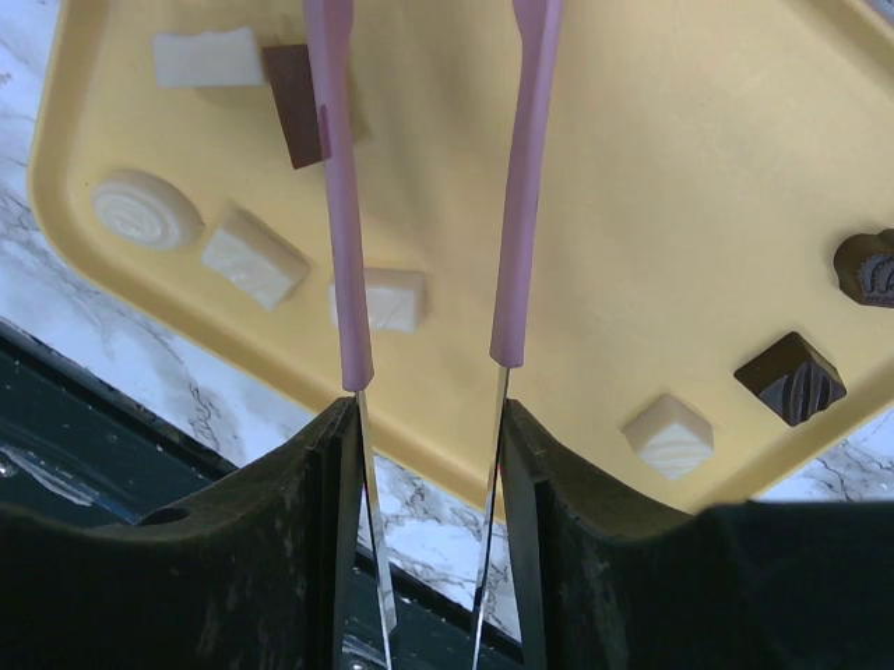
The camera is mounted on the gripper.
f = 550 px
Of the yellow tray and the block seen at (668, 436), the one nearer the lens is the yellow tray.
Measured across, the block seen at (668, 436) comes to 3 cm.
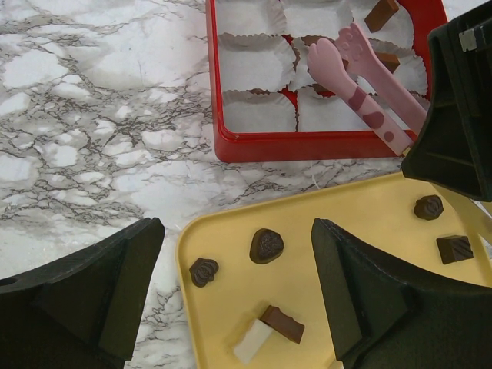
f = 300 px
Of the yellow tray and the heart-shaped chocolate seen at (267, 244), the one nearer the lens is the heart-shaped chocolate.
Measured across, the heart-shaped chocolate seen at (267, 244) comes to 3 cm.
